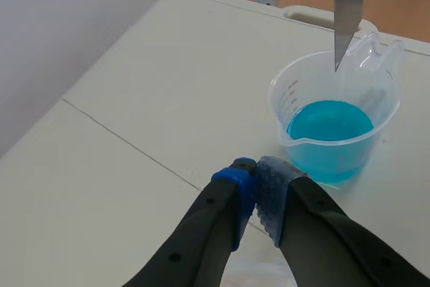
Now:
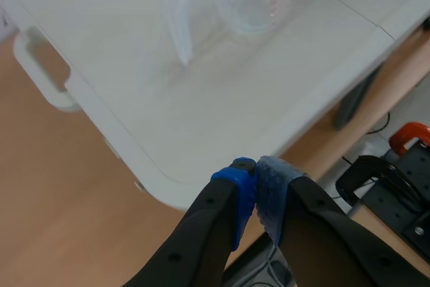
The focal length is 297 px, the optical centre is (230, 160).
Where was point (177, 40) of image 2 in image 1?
out of view
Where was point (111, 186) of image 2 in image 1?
out of view
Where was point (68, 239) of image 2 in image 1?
out of view
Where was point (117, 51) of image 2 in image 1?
out of view
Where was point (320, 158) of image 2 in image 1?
out of view
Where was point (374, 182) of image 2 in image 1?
out of view
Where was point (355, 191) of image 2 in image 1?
out of view
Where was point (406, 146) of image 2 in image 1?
out of view
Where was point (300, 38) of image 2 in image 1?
out of view
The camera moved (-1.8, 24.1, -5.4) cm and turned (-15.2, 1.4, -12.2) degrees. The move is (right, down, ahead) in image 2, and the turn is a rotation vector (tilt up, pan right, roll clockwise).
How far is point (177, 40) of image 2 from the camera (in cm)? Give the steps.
Match in image 1: out of view, so can't triangulate
Depth by eye ~ 28.5 cm
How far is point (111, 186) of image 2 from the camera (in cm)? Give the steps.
Match in image 1: out of view, so can't triangulate
Depth by eye ~ 53.0 cm
